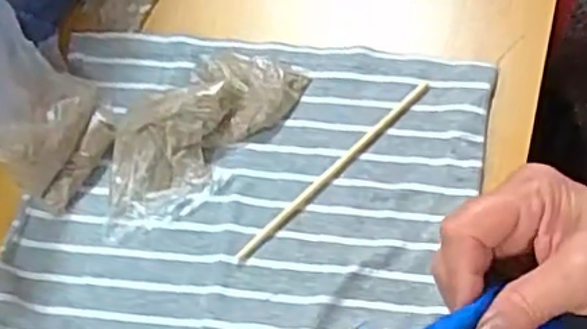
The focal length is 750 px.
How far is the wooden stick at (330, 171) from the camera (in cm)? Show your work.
Opposite edges: (235, 263), (429, 83)
Actual size ≈ 16.3 cm
Size in the image = √((429 - 235)² + (263 - 83)²) = 265 px
Distance = focal length × actual size / size in the image = 750 × 16.3 / 265 = 46.1 cm
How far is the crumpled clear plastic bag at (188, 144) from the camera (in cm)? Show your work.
Opposite edges: (113, 214), (279, 63)
Actual size ≈ 13.9 cm
Size in the image = √((279 - 113)² + (214 - 63)²) = 224 px
Distance = focal length × actual size / size in the image = 750 × 13.9 / 224 = 46.5 cm
